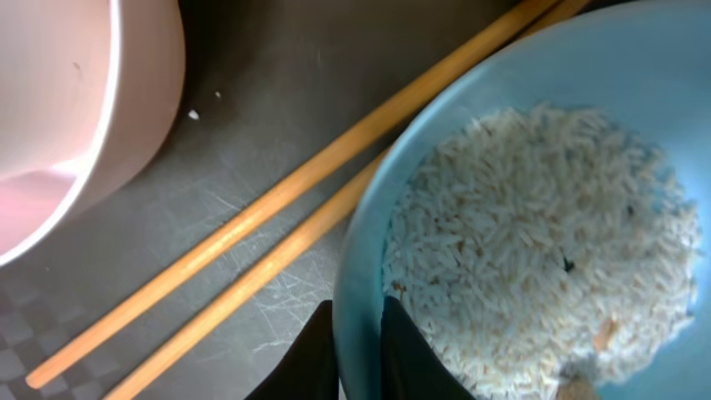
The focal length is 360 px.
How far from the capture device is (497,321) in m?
0.107

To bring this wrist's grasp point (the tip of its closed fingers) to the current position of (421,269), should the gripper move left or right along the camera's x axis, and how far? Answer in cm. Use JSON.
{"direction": "right", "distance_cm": 2.0}

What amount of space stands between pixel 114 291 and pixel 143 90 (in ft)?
0.273

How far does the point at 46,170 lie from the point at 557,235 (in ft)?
0.536

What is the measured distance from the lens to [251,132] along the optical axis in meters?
0.114

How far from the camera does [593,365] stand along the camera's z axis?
0.359ft

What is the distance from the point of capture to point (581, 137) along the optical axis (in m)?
0.100

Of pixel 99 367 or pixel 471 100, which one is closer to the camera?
pixel 471 100

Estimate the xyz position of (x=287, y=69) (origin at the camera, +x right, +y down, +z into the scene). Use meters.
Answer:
(-0.020, -0.039, 0.110)

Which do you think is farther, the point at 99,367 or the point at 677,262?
the point at 99,367

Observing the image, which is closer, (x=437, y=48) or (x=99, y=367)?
(x=437, y=48)

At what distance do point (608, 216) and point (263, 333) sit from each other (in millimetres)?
116

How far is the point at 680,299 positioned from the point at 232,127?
146mm

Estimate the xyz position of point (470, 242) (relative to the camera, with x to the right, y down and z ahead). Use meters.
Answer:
(0.034, 0.013, 0.104)

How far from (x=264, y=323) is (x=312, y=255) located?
3.1 cm

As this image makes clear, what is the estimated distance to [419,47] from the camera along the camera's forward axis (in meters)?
0.106

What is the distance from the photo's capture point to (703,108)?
0.303 ft

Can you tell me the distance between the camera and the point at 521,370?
0.356 ft

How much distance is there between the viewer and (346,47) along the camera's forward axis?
0.353 feet

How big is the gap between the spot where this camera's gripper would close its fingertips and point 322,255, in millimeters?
31

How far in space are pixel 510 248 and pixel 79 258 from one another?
14.4 centimetres

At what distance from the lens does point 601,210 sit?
10.3cm

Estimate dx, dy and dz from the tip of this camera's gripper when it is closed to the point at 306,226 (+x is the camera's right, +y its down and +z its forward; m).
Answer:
(-0.015, -0.026, 0.024)

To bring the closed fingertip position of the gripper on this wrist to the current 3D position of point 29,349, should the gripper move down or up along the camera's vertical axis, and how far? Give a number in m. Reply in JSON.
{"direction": "down", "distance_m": 0.022}

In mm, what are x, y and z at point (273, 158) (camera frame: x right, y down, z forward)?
(-25, -13, 115)
